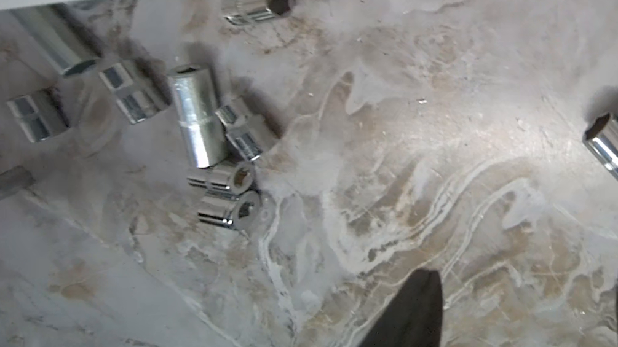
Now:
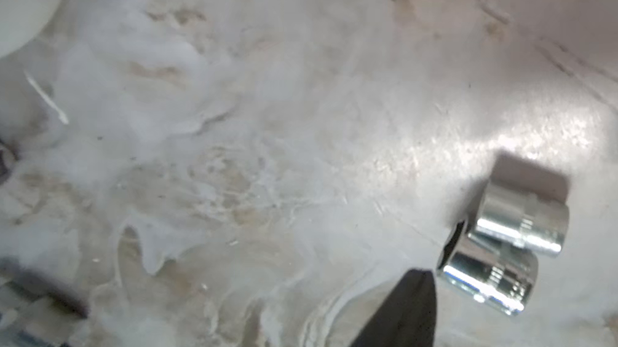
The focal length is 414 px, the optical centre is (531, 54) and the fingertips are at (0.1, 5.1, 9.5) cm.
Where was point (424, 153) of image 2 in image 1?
[590, 60]
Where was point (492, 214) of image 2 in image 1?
out of view
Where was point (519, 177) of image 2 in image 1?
out of view
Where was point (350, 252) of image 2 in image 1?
[507, 126]
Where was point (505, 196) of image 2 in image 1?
out of view
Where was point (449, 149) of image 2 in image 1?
[609, 61]
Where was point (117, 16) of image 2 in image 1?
out of view
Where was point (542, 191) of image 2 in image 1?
out of view
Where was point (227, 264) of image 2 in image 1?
[410, 118]
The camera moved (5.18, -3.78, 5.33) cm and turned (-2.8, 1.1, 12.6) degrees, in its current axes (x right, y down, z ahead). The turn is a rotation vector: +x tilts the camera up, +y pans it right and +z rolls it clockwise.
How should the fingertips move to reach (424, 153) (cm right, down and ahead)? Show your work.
Match in image 1: (590, 60)
Lens distortion: small
With the camera's turn undone = (590, 60) rotated by (2.8, -1.1, -12.6) degrees = (580, 28)
Parallax in x = 580 - 424 = 156 px
Pixels from centre = 580 - 531 = 49 px
Depth = (focal length * move right - pixels from centre * move ahead) / parallax = (414 * 5.18 - 49 * 5.33) / 156 = (2144.52 - 261.17) / 156 = 1883.35 / 156 = 12.1 cm
Right of the camera: about -3.1 cm
Down from the camera: about 2.7 cm
Offset = (right, down, depth) - fingertips = (-3.1, 2.7, 12.1) - (0.1, 5.1, 9.5) = (-3.2, -2.4, 2.6) cm
Between the fingers? no
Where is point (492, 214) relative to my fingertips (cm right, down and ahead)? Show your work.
Match in image 1: out of view, so can't triangulate
Depth: about 11.2 cm
Right of the camera: about -1.0 cm
Down from the camera: about 4.0 cm
Offset = (right, down, depth) - fingertips = (-1.0, 4.0, 11.2) - (0.1, 5.1, 9.5) = (-1.1, -1.1, 1.7) cm
Between the fingers? no
